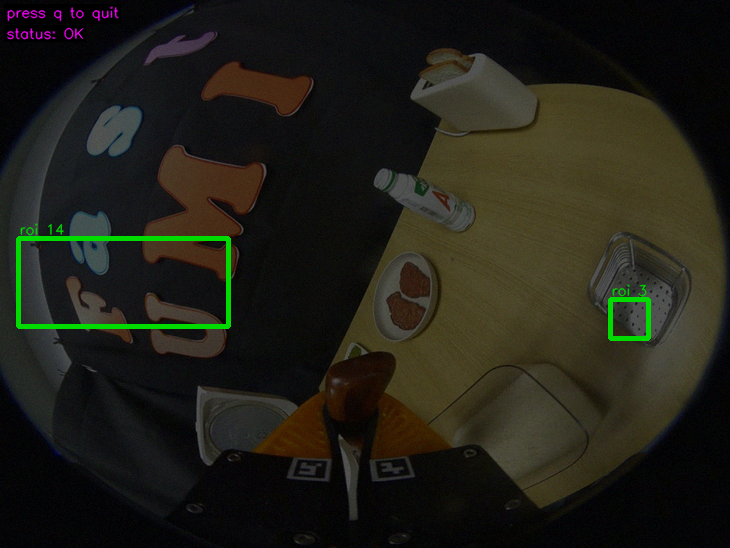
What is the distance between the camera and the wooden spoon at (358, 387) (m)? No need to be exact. About 0.09 m from the camera.
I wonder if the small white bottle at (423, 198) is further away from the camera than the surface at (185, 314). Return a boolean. false
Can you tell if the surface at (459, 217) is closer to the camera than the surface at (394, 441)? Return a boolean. false
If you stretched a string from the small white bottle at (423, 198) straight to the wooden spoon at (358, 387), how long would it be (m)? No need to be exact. About 0.36 m.
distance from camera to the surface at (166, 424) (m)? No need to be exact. Roughly 0.59 m.
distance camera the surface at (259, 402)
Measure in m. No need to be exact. About 0.41 m from the camera.
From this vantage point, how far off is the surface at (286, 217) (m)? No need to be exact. Around 0.65 m.
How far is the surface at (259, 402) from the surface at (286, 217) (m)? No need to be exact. Roughly 0.53 m.
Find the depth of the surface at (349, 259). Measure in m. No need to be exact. 0.77 m or so.
